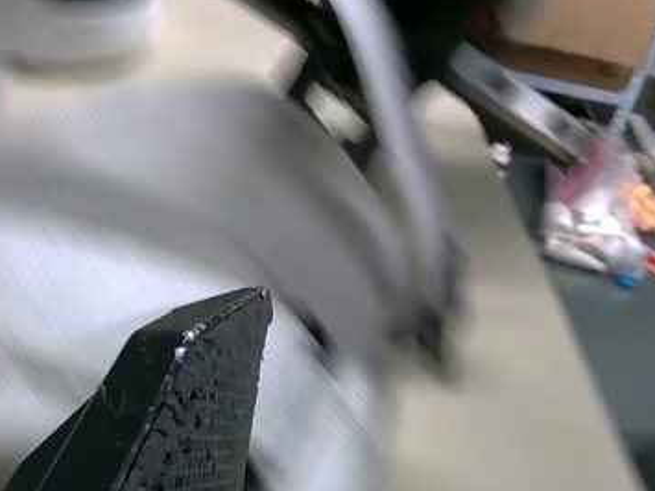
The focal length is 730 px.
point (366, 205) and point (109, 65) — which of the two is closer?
point (366, 205)

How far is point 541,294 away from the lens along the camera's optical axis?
24.9 cm

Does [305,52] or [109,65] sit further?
[109,65]

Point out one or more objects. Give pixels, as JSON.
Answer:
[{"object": "blurred mesh", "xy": [2, 292]}]

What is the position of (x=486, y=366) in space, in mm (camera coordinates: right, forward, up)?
(49, 217, -37)

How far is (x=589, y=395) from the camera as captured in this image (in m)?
0.215

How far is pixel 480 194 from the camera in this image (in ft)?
0.958

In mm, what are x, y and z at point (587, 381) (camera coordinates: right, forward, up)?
(82, 220, -43)

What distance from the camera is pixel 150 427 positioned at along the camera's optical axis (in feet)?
0.221

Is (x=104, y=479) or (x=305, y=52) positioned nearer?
(x=104, y=479)

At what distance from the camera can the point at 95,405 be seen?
0.230 ft

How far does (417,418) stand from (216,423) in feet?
0.396

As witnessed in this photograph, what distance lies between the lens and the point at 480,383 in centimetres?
21.1

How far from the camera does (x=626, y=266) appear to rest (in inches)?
54.04

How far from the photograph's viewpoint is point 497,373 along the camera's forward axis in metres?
0.215

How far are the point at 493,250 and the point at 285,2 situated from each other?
0.392 feet

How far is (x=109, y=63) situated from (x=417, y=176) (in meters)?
0.191

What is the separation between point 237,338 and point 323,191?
0.078 m
